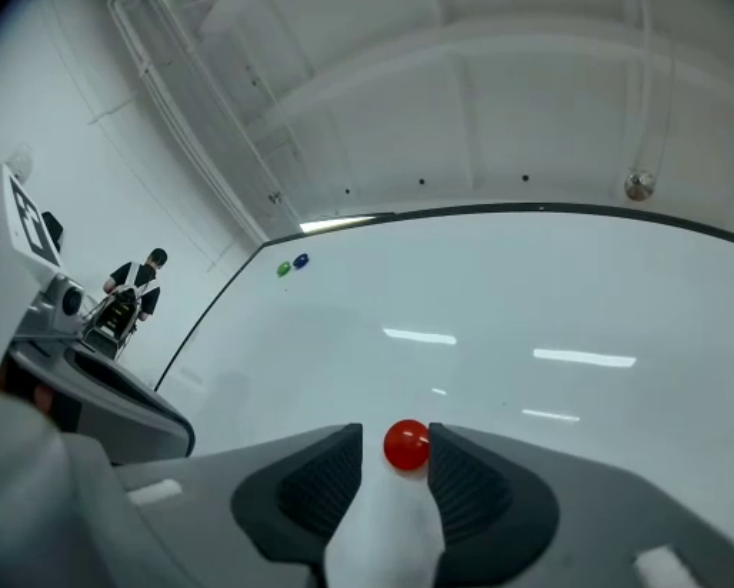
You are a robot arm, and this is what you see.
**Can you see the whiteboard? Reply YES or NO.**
YES

